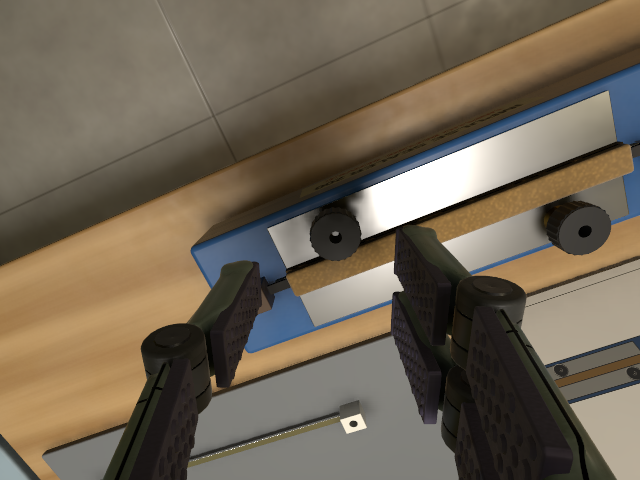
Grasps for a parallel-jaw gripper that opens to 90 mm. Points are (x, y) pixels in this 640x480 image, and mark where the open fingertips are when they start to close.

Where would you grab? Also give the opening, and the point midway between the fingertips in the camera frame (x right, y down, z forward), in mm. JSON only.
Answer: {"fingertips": [[330, 419], [375, 405]], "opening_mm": 41, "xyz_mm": [28, 147, 324]}

